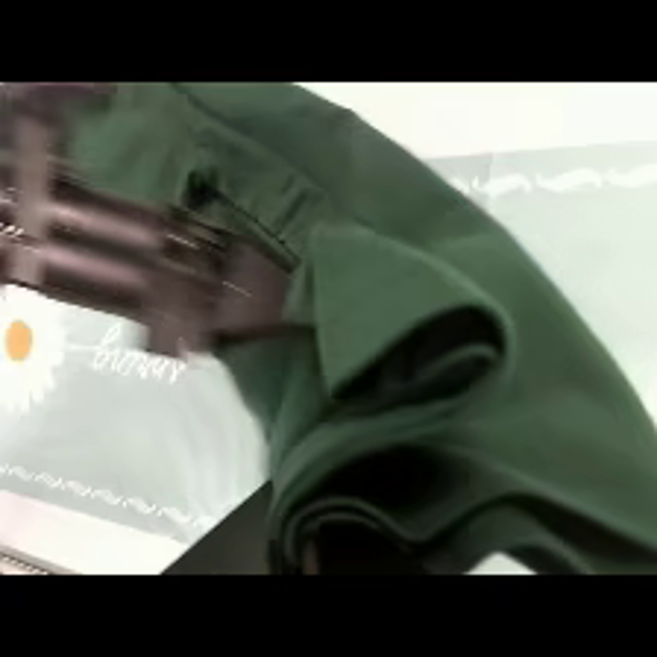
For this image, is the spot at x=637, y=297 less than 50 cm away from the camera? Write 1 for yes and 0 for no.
1
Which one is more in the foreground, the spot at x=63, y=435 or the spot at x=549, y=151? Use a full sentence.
Of the spot at x=63, y=435 and the spot at x=549, y=151, the lower depth value goes to the spot at x=549, y=151.
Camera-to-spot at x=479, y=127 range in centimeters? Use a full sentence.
In this image, the depth of the spot at x=479, y=127 is roughly 39.2 cm.
